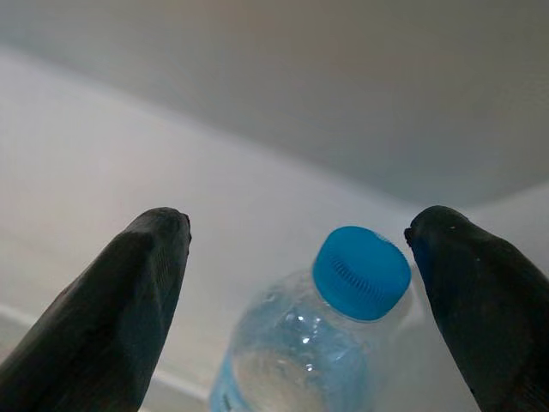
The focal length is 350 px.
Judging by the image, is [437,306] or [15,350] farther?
[437,306]

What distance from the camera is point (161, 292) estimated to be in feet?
0.254

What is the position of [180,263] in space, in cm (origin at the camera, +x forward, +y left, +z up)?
(9.4, 2.5, -1.6)

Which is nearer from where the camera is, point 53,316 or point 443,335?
point 53,316

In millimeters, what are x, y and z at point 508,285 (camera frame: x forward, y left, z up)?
(65, -44, -16)

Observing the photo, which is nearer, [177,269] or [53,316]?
[53,316]

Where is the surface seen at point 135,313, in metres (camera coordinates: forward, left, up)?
(0.065, 0.026, -0.021)

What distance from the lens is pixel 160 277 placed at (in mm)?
77

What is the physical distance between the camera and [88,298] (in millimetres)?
60

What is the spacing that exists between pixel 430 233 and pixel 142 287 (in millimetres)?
72

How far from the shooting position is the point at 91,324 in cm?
5.7

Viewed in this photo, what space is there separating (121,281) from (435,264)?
0.238 ft

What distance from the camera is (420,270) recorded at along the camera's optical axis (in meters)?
0.095

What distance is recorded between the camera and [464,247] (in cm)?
7.8

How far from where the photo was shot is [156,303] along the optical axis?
0.243 feet

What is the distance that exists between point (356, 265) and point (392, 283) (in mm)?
14

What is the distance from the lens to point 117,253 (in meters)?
0.070

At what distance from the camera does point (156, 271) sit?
75 mm
